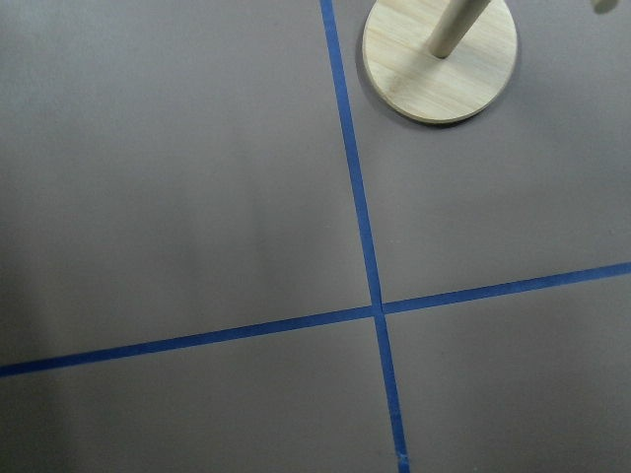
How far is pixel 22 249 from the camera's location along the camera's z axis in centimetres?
40.4

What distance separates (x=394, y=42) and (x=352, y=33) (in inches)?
1.48

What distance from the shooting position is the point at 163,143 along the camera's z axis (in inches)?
15.57

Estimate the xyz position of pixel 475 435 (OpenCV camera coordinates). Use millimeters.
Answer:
(140, 172, 401)

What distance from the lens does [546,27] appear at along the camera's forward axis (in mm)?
382

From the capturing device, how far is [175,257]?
40.0cm

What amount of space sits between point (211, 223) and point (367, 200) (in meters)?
0.136

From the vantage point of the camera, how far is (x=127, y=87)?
0.393m

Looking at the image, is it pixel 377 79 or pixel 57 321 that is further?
pixel 57 321

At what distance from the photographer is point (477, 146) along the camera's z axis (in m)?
0.388

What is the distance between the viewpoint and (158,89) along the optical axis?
0.393 m

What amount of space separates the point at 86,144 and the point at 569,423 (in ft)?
1.591

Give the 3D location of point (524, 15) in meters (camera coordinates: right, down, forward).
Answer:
(0.174, -0.187, 0.382)

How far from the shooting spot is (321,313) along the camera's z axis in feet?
1.310

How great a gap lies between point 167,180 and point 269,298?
0.135 metres

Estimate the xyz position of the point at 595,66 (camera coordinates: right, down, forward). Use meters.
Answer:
(0.234, -0.145, 0.382)

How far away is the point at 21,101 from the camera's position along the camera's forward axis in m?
0.397

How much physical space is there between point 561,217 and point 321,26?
0.260m

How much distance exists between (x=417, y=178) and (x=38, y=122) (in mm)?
331
